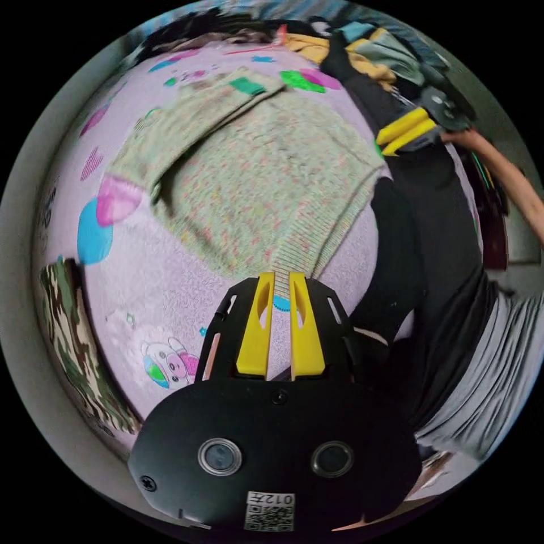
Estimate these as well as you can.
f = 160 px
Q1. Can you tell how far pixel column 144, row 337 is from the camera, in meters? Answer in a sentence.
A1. Pixel column 144, row 337 is at a depth of 0.207m.

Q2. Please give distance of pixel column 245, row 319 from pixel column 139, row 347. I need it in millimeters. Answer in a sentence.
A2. Between pixel column 245, row 319 and pixel column 139, row 347, the distance is 274mm.

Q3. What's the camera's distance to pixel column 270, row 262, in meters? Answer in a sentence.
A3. The range from the camera to pixel column 270, row 262 is 0.236m.

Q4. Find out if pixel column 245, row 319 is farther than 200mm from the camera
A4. no

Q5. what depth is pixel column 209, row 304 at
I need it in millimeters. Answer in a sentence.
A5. The distance between the lens and pixel column 209, row 304 is 225mm.

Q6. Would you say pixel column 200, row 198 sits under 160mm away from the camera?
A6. no

